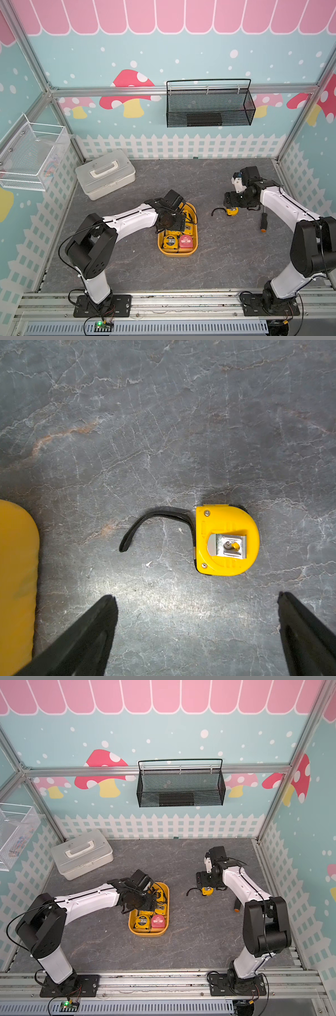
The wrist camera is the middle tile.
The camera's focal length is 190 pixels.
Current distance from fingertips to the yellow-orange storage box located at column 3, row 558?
0.182 m from the fingertips.

